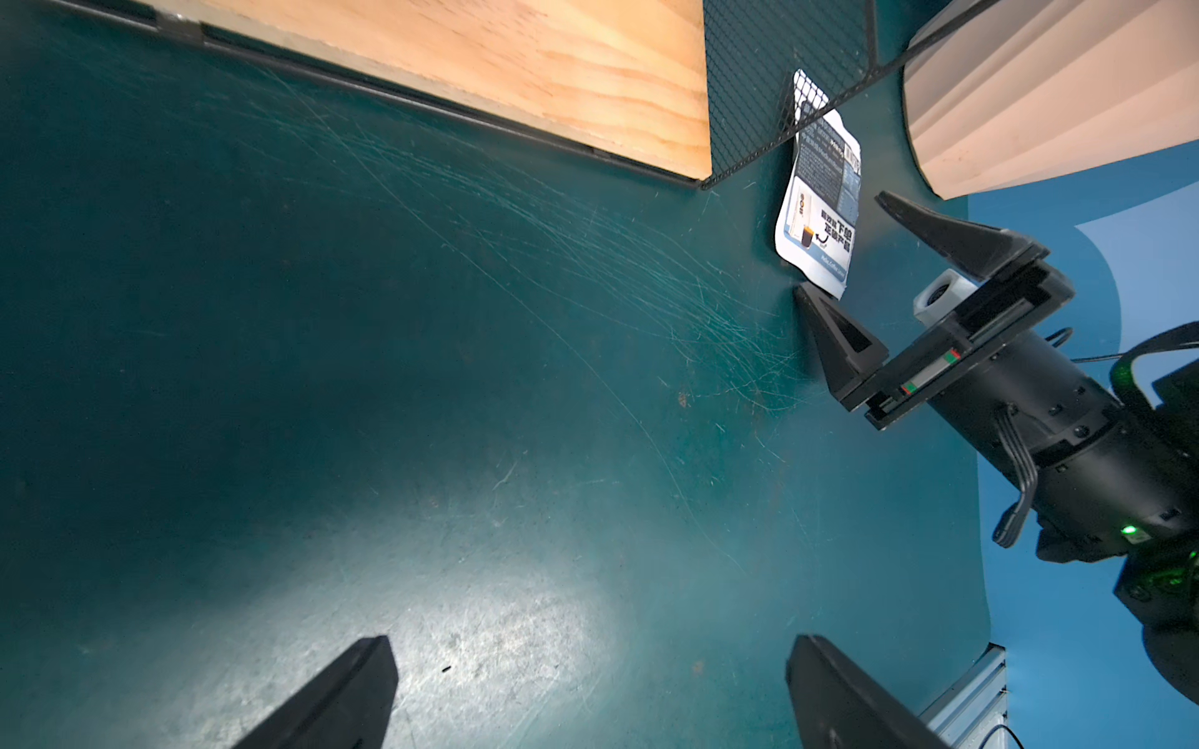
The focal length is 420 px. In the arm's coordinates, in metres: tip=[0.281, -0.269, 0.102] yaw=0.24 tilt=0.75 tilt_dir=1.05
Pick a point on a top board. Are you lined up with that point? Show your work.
Top board: pixel (593, 71)
Spot straight below the gripper: (474, 536)
Gap right in the picture ≈ 0.045 m
Gap up in the picture ≈ 0.189 m
Picture right, in the arm's axes = (cos(yaw), sin(yaw)) = (cos(0.24), sin(0.24)) = (0.971, 0.238)
Picture up, in the arm's axes = (-sin(yaw), cos(yaw)) = (-0.238, 0.971)
Move = gap right · picture right + gap up · picture up = 0.045 · (0.971, 0.238) + 0.189 · (-0.238, 0.971) = (-0.001, 0.194) m
Goal = tip + move = (0.281, -0.269) + (-0.001, 0.194) = (0.280, -0.075) m
Length of the move = √((-0.001)² + 0.194²) = 0.194 m
Lined up (within 0.02 m)? 0.194 ≥ 0.02, so no
